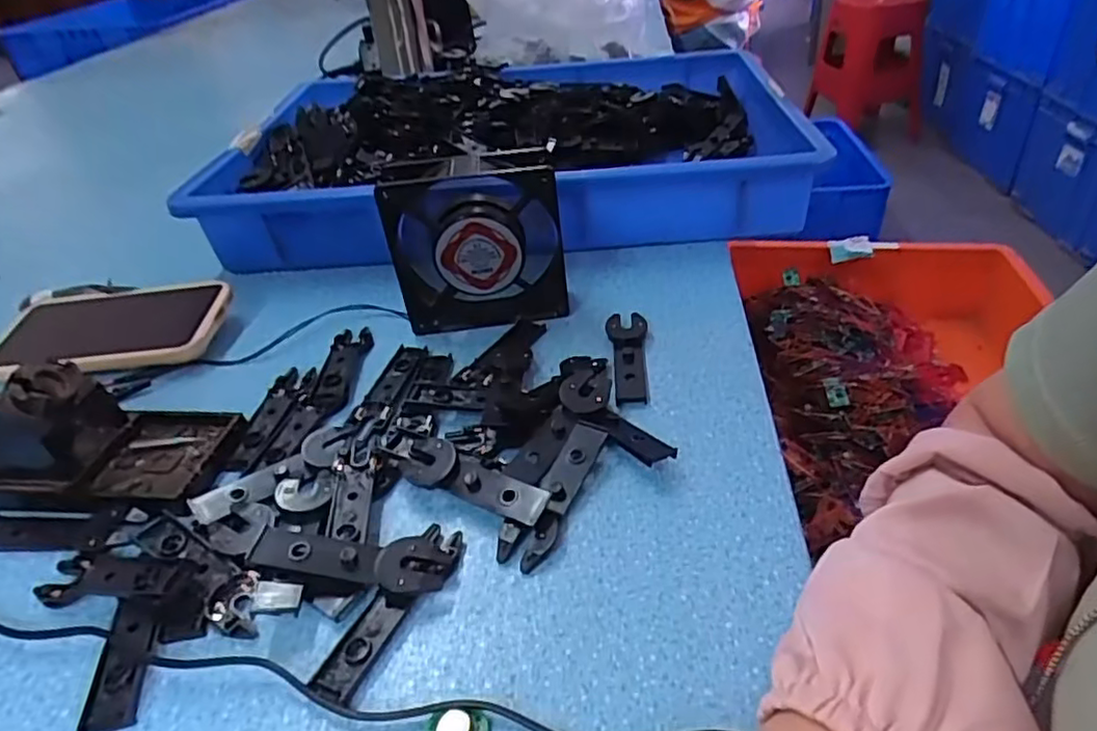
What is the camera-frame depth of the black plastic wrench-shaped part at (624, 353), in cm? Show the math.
Opposite edges: (619, 313), (622, 404)
True size across the line of sight ≈ 6.3 cm
Apparent size = √((622 − 619)² + (404 − 313)²) = 91 px
Focal length ≈ 660 px
Distance from the camera = focal length × true size / apparent size = 660 × 6.3 / 91 = 45.7 cm
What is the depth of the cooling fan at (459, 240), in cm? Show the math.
Opposite edges: (386, 244), (560, 223)
True size across the line of sight ≈ 12.7 cm
Apparent size = √((560 − 386)² + (244 − 223)²) = 175 px
Distance from the camera = focal length × true size / apparent size = 660 × 12.7 / 175 = 47.9 cm
